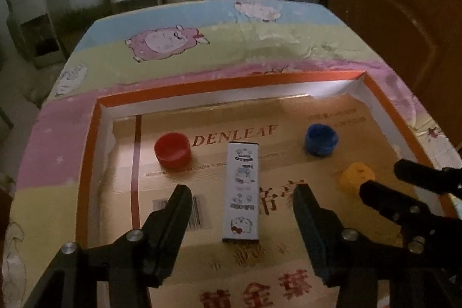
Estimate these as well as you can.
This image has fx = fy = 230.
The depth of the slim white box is 153 millimetres.
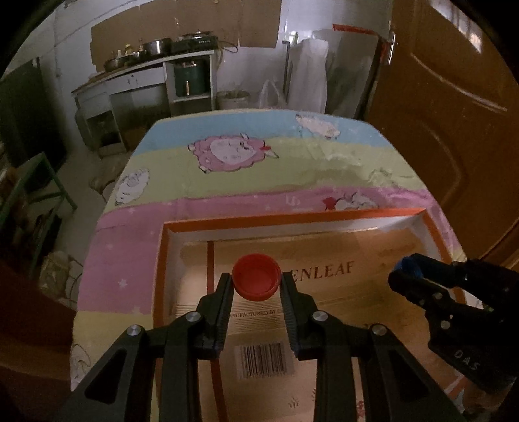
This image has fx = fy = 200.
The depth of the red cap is 117 millimetres.
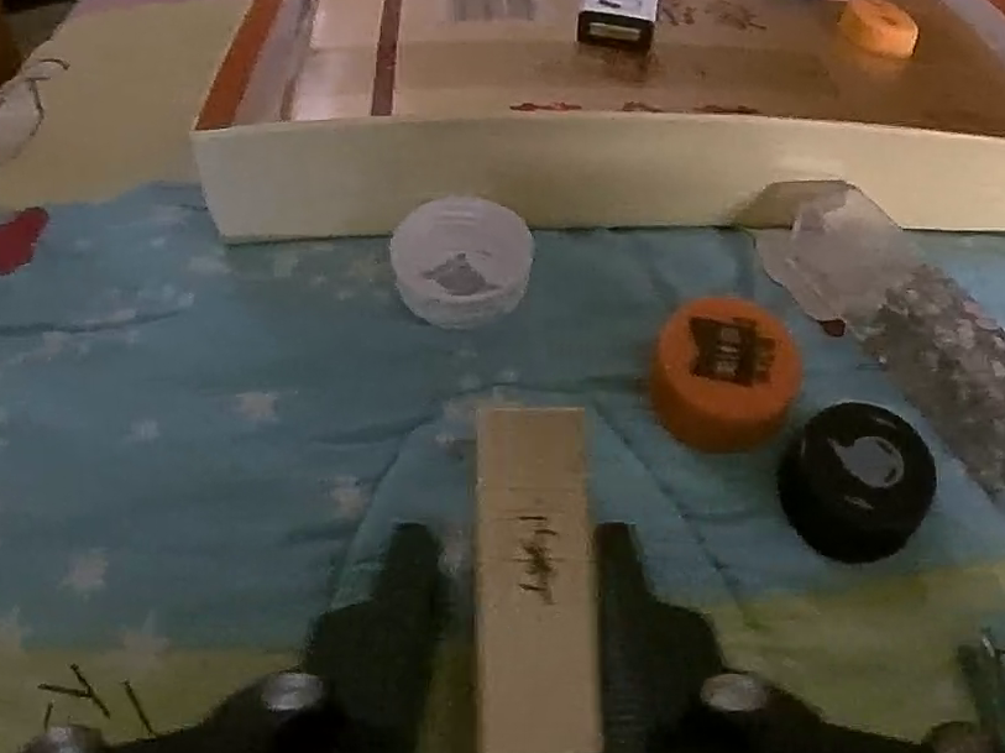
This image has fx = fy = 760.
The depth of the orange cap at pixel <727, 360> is 141 millimetres.
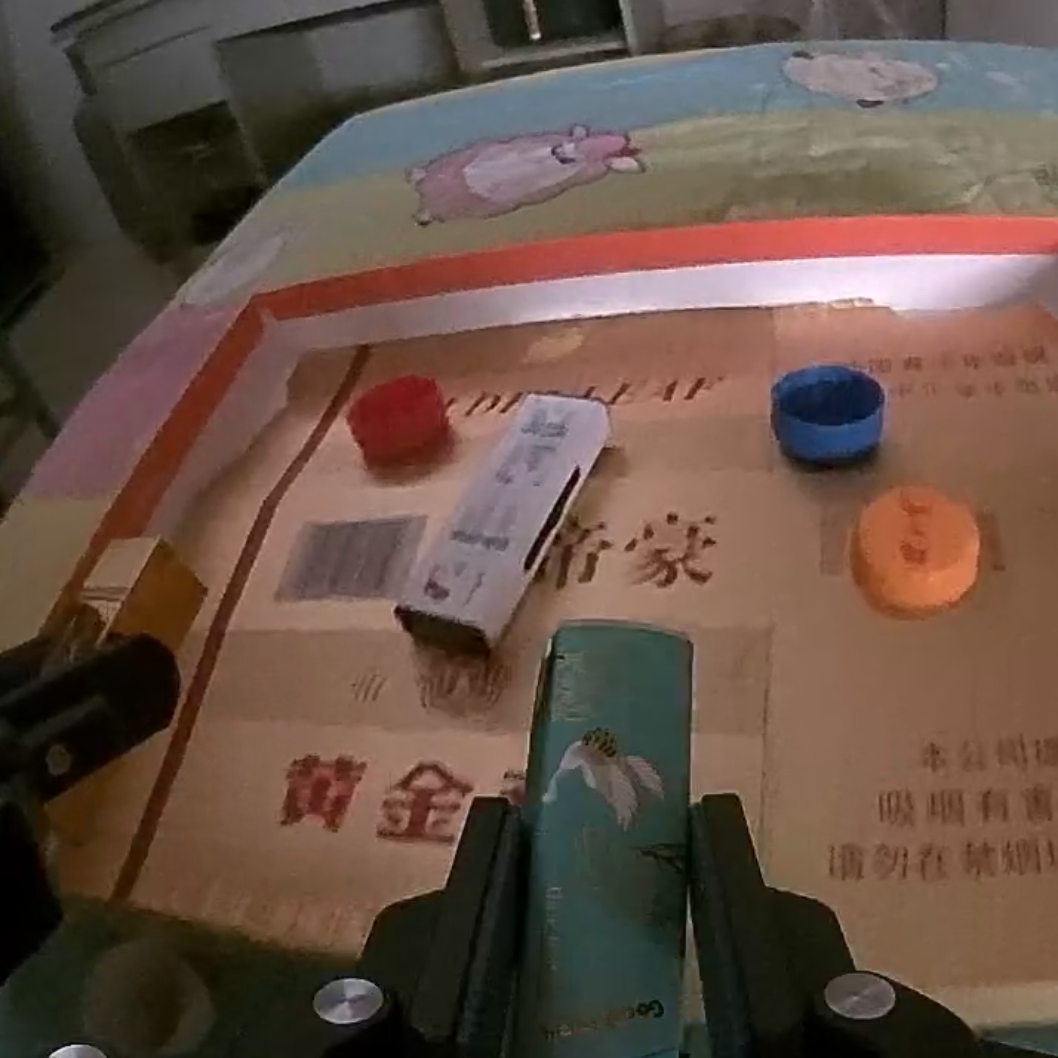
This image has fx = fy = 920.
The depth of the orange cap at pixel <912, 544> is 195 millimetres.
